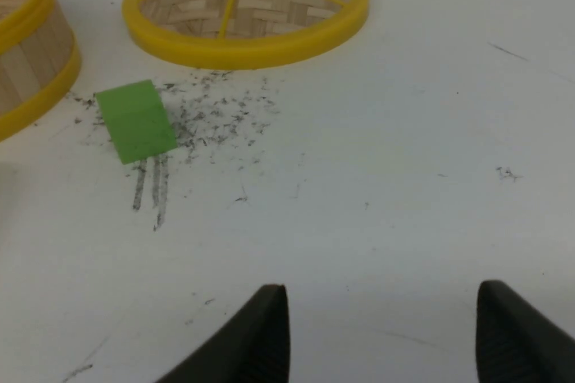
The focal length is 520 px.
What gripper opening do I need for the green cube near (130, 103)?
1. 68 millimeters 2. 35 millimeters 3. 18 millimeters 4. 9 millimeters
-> 2
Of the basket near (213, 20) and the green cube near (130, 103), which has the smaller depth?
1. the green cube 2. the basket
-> 1
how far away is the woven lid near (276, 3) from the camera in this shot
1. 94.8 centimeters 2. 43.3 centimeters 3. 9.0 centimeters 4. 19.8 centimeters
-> 2
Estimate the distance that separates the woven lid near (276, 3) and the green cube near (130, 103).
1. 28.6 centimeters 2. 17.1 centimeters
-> 2
